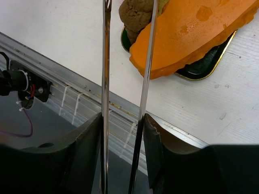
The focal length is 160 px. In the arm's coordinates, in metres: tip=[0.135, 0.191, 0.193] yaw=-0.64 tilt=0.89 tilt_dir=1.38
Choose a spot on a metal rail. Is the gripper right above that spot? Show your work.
Metal rail: pixel (81, 97)
Where the gripper would land: (170, 99)
Gap right in the picture ≈ -0.234 m
Gap up in the picture ≈ -0.009 m
Picture right, in the arm's axes = (cos(yaw), sin(yaw)) = (cos(-0.64), sin(-0.64)) = (0.802, -0.597)
Picture up, in the arm's axes = (-sin(yaw), cos(yaw)) = (0.597, 0.802)
Move = gap right × picture right + gap up × picture up = -0.234 × (0.802, -0.597) + (-0.009) × (0.597, 0.802) = (-0.193, 0.132) m
New position = tip + move = (0.135, 0.191) + (-0.193, 0.132) = (-0.058, 0.323) m
Distance to move = √((-0.193)² + 0.132²) = 0.234 m
Lined up (within 0.02 m)? 0.234 ≥ 0.02, so no
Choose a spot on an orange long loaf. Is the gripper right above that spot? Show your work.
Orange long loaf: pixel (190, 32)
Where the gripper would land: (170, 99)
Gap right in the picture ≈ 0.041 m
Gap up in the picture ≈ 0.102 m
Picture right, in the arm's axes = (cos(yaw), sin(yaw)) = (cos(-0.64), sin(-0.64)) = (0.802, -0.597)
Picture up, in the arm's axes = (-sin(yaw), cos(yaw)) = (0.597, 0.802)
Move = gap right × picture right + gap up × picture up = 0.041 × (0.802, -0.597) + 0.102 × (0.597, 0.802) = (0.094, 0.057) m
New position = tip + move = (0.135, 0.191) + (0.094, 0.057) = (0.229, 0.248) m
Distance to move = √(0.094² + 0.057²) = 0.110 m
Lined up (within 0.02 m)? 0.110 ≥ 0.02, so no
